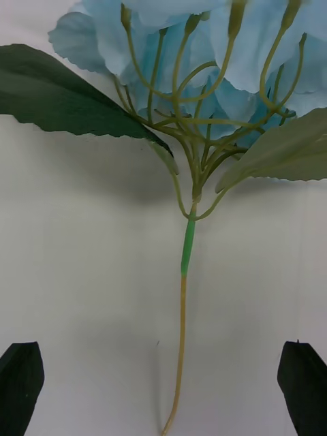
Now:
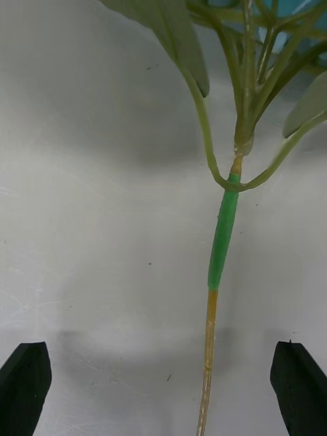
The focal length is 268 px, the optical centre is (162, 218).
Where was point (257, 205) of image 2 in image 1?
[205, 227]
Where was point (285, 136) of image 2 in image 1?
[217, 192]
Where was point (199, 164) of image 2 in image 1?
[174, 206]
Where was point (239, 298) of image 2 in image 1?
[198, 281]
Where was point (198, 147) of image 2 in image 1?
[173, 197]
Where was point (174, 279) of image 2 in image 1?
[161, 271]
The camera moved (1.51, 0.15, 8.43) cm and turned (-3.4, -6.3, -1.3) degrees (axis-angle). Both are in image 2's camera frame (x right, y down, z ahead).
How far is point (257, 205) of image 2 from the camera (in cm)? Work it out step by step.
Same point in image 1: (205, 227)
Lens distortion: small
With the camera's turn undone = (205, 227) rotated by (3.4, 6.3, 1.3) degrees = (236, 212)
Parallax in x = 236 - 257 = -21 px
Pixels from centre = 236 - 162 = 74 px
Depth = (focal length * move right - pixels from centre * move ahead) / parallax = (268 * 1.51 - 74 * 8.43) / (-21) = (404.68 - 623.82) / (-21) = -219.14 / (-21) = 10.4 cm
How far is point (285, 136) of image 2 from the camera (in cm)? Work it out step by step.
Same point in image 1: (217, 192)
Lens distortion: small
With the camera's turn undone = (217, 192) rotated by (3.4, 6.3, 1.3) degrees = (250, 176)
Parallax in y = 176 - 136 = 40 px
Pixels from centre = 176 - 218 = -42 px
Depth = (focal length * move down - pixels from centre * move ahead) / parallax = (268 * 0.15 - (-42) * 8.43) / 40 = (40.2 - (-354.06)) / 40 = 394.26 / 40 = 9.9 cm
